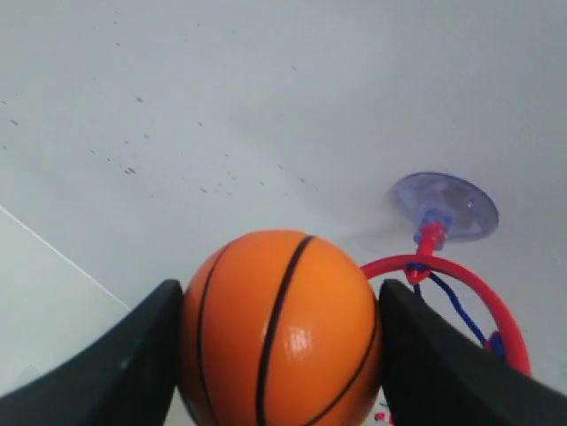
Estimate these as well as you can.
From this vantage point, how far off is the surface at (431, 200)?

~18.1 cm

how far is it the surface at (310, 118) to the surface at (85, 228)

~41.9 cm

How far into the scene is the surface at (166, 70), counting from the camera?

~20.7 cm

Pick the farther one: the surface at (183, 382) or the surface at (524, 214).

The surface at (524, 214)

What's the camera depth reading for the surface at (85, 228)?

~51.6 cm

